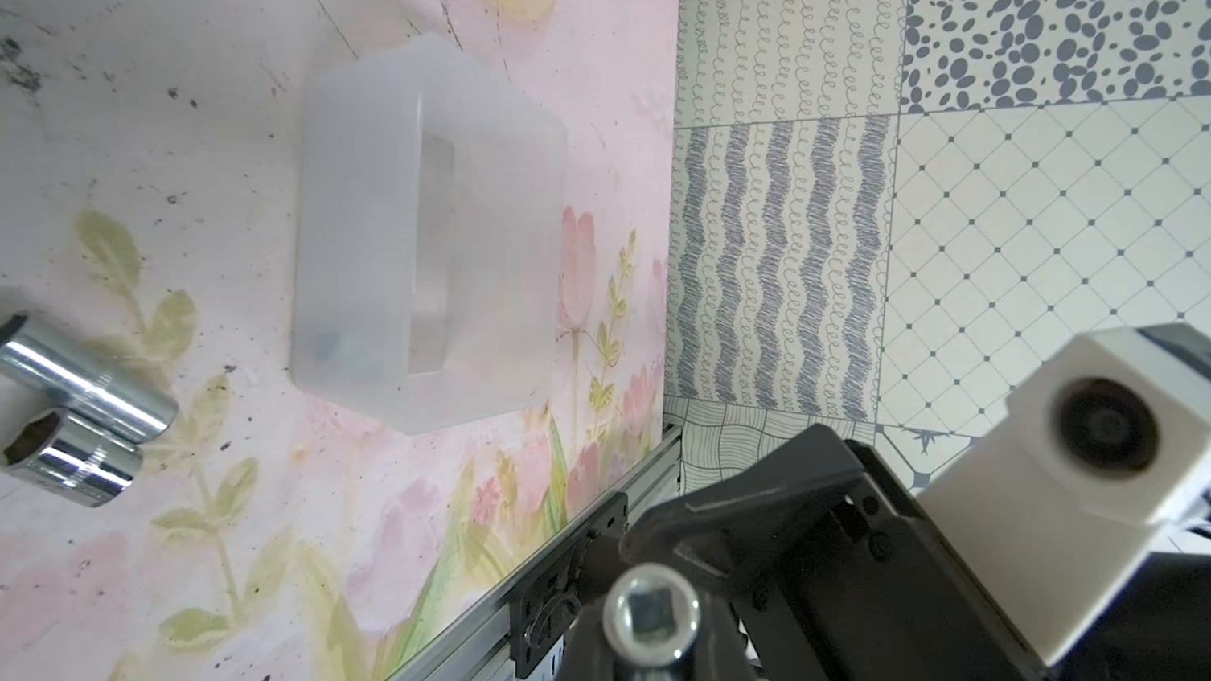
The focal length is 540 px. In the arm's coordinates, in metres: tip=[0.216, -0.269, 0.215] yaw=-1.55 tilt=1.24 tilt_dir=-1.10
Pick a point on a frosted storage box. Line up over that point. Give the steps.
Frosted storage box: pixel (387, 148)
Going straight down, the gripper lands at: (68, 499)
Error right in the image ≈ 0.071 m
Error up in the image ≈ 0.110 m
Image right, in the arm's axes = (cos(yaw), sin(yaw)) = (cos(-1.55), sin(-1.55)) = (0.021, -1.000)
Image up, in the arm's axes = (-sin(yaw), cos(yaw)) = (1.000, 0.021)
Move = error right × image right + error up × image up = 0.071 × (0.021, -1.000) + 0.110 × (1.000, 0.021) = (0.111, -0.069) m
New position = tip + move = (0.216, -0.269) + (0.111, -0.069) = (0.327, -0.338) m
Distance to move = √(0.111² + (-0.069)²) = 0.131 m
Lined up already (within 0.02 m)? 0.131 ≥ 0.02, so no
